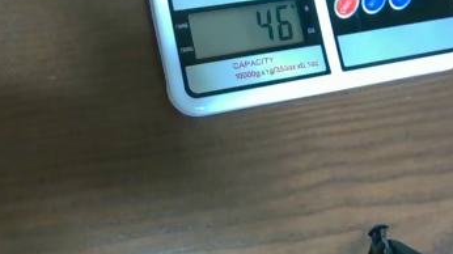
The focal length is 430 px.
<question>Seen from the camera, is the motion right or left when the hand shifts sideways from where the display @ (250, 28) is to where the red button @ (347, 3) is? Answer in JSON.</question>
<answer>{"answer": "right"}</answer>
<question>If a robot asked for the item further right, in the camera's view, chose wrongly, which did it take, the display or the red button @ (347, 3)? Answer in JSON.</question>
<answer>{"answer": "the display"}</answer>
